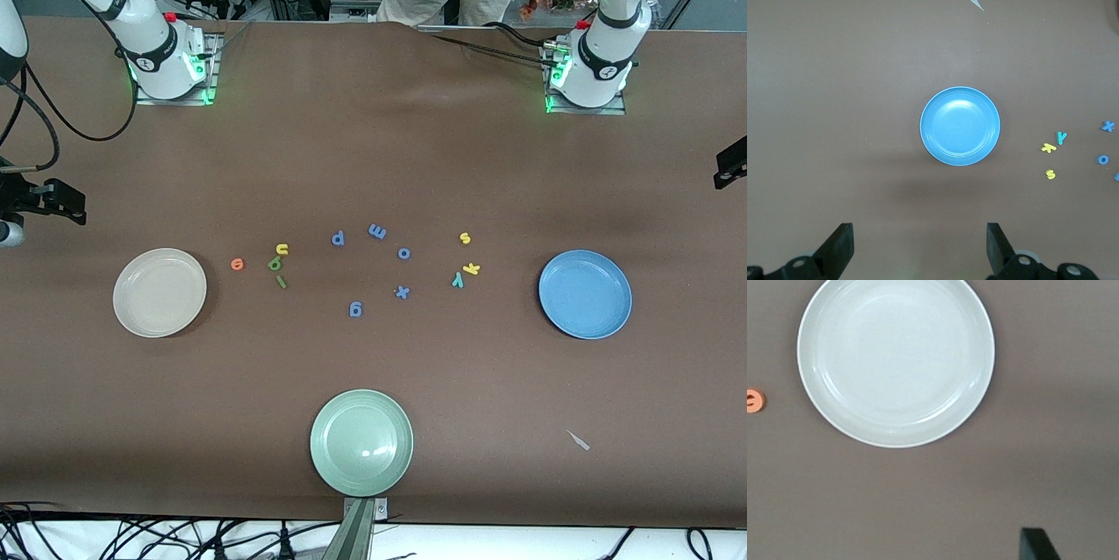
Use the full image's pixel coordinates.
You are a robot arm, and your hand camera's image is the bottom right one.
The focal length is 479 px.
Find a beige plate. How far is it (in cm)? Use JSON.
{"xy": [896, 350], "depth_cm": 50.0}
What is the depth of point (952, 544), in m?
0.544
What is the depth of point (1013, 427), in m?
0.517
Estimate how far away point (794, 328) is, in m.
0.503
